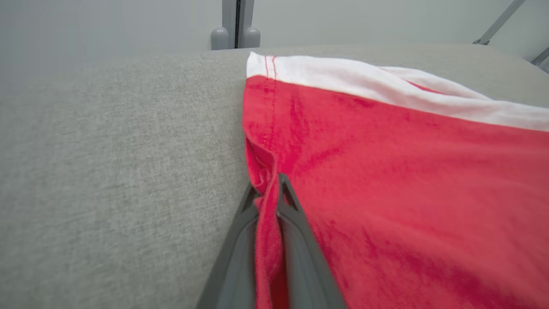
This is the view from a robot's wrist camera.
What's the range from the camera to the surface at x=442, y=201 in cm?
10.7 cm.

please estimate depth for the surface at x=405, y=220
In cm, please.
9.6 cm.

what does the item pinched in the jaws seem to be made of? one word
Fabric

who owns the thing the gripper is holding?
Can't tell who owns it from a photo.

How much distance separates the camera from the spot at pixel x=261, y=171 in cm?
10.0 cm.

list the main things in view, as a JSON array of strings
["red cloth with white edge", "grey gripper jaws", "grey textured surface", "grey hardware in the background", "pale wall or panel"]

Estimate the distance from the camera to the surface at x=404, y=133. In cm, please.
13.3 cm.

